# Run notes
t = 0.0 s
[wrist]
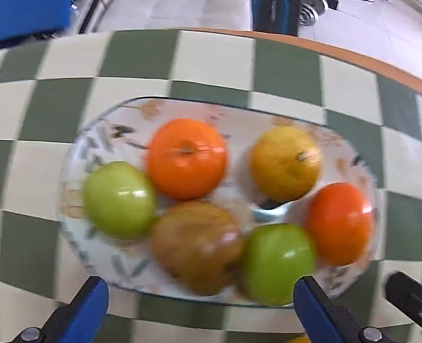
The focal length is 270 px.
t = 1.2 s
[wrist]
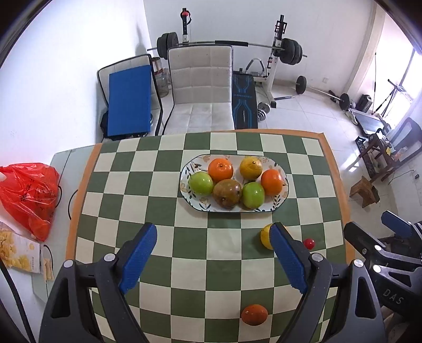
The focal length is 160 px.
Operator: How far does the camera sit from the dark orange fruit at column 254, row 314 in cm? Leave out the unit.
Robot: 22
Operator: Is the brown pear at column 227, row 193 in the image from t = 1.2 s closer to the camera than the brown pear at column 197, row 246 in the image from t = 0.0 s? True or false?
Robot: False.
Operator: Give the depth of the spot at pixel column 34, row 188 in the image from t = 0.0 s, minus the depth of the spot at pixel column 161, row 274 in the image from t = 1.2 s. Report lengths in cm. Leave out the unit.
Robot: -9
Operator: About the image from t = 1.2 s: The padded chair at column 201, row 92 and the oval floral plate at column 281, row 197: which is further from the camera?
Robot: padded chair
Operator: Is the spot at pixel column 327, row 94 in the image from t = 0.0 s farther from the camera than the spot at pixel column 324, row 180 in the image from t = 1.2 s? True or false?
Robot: False.
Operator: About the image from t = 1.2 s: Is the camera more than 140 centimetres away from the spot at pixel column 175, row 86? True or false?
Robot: False.
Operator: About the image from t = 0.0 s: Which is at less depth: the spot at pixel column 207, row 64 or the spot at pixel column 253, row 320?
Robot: spot at pixel column 253, row 320
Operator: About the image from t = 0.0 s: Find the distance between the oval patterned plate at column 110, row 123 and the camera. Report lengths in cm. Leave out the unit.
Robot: 21
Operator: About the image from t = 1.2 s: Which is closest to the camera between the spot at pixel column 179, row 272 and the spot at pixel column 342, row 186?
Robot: spot at pixel column 179, row 272
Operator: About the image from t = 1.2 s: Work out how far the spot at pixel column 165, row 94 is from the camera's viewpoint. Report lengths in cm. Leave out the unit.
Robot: 184
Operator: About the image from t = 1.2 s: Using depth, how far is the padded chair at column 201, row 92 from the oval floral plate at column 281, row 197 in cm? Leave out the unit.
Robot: 89
